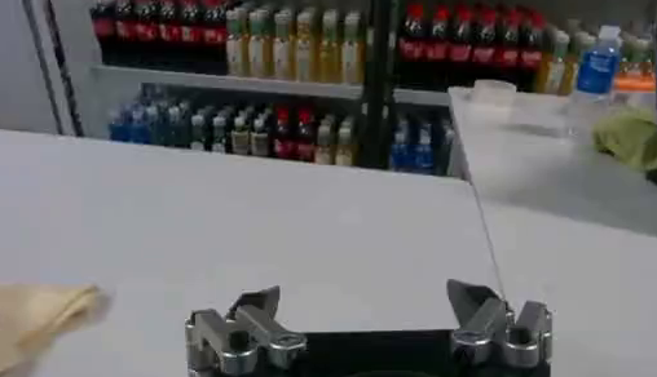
The estimated depth of pixel 25,48 from the camera is 210.3 centimetres.
Pixel 105,229 sits 47.9 centimetres from the camera.
The z-distance from the camera to pixel 578,213 is 54.7 centimetres.
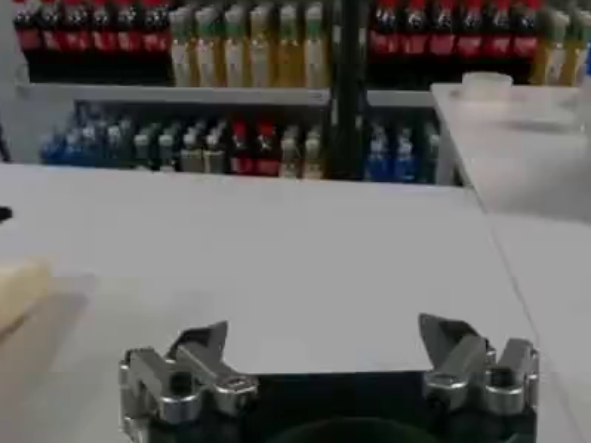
The estimated depth of pixel 22,138 from the camera is 215.2 centimetres.
Pixel 274,28 sits 131.4 centimetres from the camera.
The z-distance from the camera to pixel 74,131 is 150.3 centimetres.
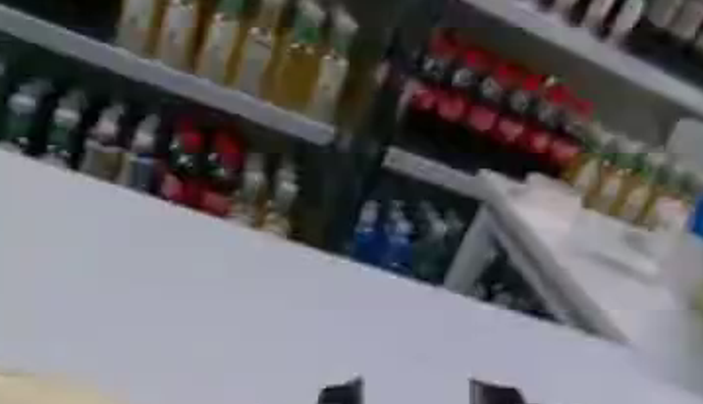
The estimated depth of pixel 686,185 from the camera is 150.7 centimetres.
Pixel 533,83 sits 136.9 centimetres from the camera.
The z-distance from the camera to pixel 647,381 is 58.7 centimetres.
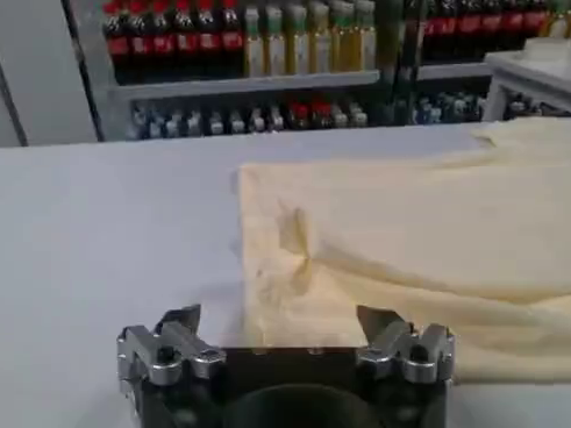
The estimated depth of pixel 284,70 from the camera is 125.0 centimetres.
Pixel 547,49 sits 102.2 centimetres from the camera.
The z-distance from the camera to pixel 215,178 is 45.0 centimetres.
